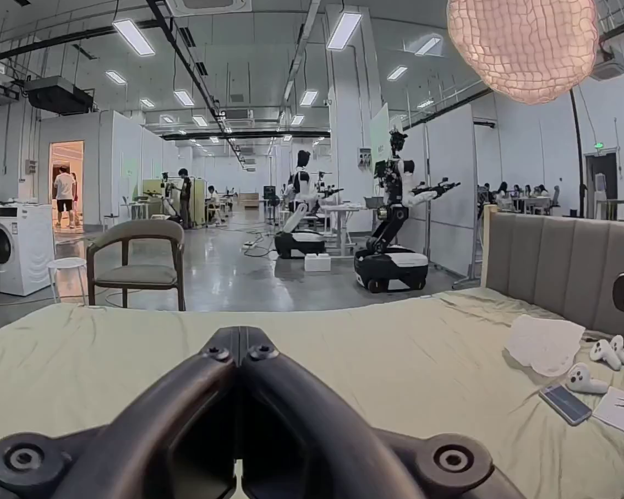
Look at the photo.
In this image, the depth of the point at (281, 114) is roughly 7.90 m.
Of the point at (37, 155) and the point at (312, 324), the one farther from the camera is the point at (37, 155).
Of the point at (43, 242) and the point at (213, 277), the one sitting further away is the point at (213, 277).
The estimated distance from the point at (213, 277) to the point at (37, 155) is 6.43 m.
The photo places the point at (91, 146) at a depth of 5.70 m.
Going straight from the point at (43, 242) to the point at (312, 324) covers 2.78 m.
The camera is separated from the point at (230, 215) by 7.51 m.
